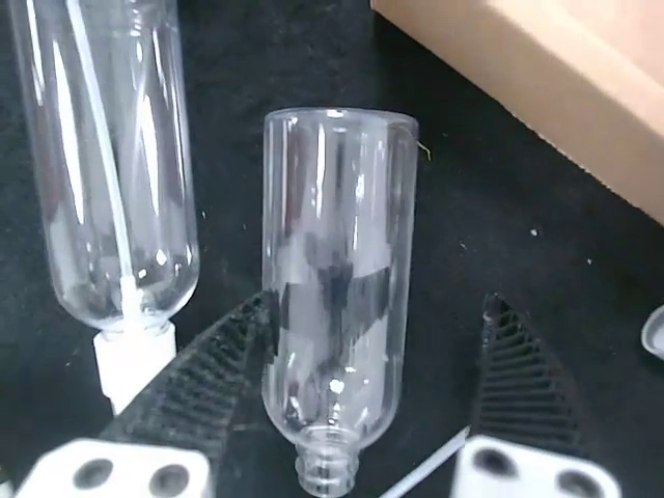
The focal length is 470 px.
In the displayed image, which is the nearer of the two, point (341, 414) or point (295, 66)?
point (341, 414)

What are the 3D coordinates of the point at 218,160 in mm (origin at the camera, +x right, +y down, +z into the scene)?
(-35, -27, 154)

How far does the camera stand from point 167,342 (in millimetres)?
147

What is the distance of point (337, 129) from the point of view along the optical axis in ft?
0.366

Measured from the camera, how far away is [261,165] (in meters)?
0.153

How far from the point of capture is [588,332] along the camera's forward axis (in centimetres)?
15.2

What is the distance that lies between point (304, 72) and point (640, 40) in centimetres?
10.0

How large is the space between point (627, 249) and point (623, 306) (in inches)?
0.72

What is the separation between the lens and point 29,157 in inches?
6.28

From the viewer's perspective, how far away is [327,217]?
11.4 centimetres

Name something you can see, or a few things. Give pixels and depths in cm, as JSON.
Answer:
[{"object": "open-necked bottle", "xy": [336, 280], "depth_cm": 11.2}]

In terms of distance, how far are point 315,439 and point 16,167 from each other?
0.134 m

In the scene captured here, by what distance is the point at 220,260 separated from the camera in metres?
0.159

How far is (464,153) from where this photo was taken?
0.147 metres

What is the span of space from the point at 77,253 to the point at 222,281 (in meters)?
0.045

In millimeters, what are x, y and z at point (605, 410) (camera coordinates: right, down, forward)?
(92, 55, 155)

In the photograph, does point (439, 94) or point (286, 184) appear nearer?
point (286, 184)
